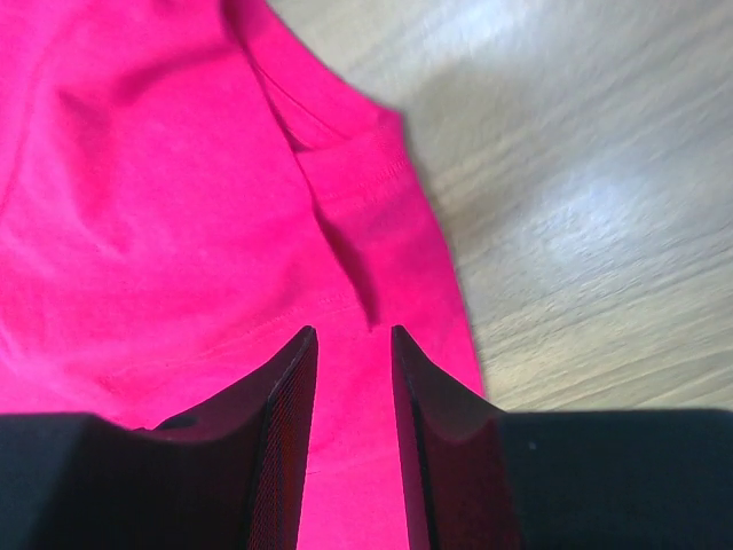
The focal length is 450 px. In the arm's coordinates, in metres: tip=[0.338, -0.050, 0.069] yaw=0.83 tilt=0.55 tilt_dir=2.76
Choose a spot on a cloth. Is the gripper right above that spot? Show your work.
Cloth: pixel (207, 199)
Spot straight below the gripper: (382, 280)
Offset right in the picture ~ -0.077 m
Offset up in the picture ~ 0.034 m
Picture right, in the arm's axes = (cos(yaw), sin(yaw)) = (cos(0.83), sin(0.83)) = (0.675, 0.738)
Picture up, in the arm's axes = (-sin(yaw), cos(yaw)) = (-0.738, 0.675)
Move = offset right * picture right + offset up * picture up = -0.077 * (0.675, 0.738) + 0.034 * (-0.738, 0.675) = (-0.077, -0.034) m
Goal = tip + move = (0.338, -0.050) + (-0.077, -0.034) = (0.261, -0.084) m
Distance to move = sqrt((-0.077)**2 + (-0.034)**2) = 0.084 m
Lined up (within 0.02 m)? 0.084 >= 0.02, so no
